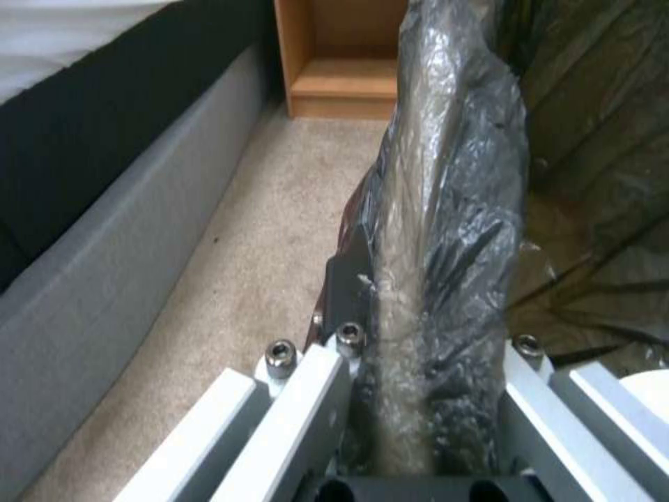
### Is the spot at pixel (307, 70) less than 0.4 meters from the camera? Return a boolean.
false

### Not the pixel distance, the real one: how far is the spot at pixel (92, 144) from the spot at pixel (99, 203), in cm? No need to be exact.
Roughly 6 centimeters.

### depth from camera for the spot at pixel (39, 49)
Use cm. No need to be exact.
I'd estimate 37 centimeters.

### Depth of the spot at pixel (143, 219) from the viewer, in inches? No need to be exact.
It's 21 inches away.

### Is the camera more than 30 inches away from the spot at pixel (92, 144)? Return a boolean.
false

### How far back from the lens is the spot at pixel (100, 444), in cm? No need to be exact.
47 centimeters.

